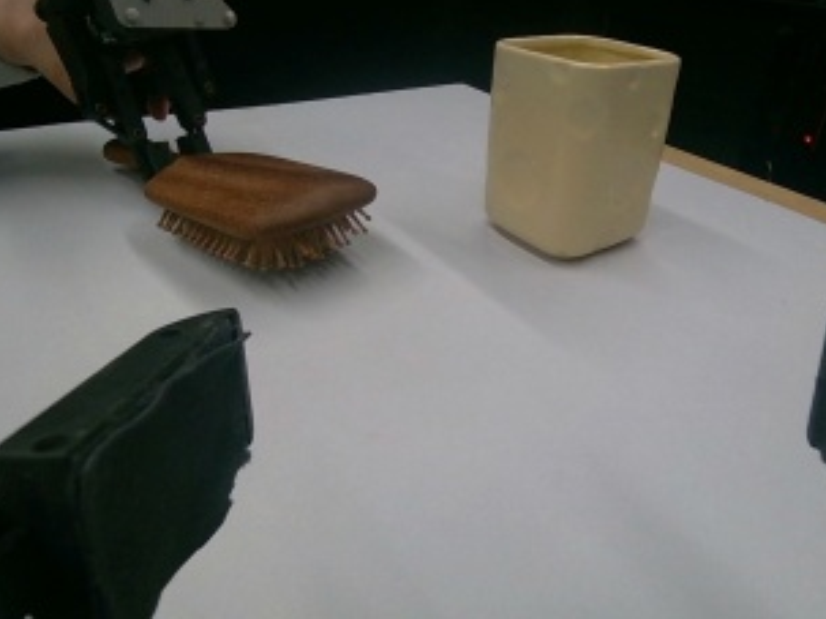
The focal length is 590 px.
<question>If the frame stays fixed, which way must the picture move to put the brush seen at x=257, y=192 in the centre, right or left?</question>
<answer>Right.</answer>
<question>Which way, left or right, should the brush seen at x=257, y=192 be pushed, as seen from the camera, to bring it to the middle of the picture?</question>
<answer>Right.</answer>
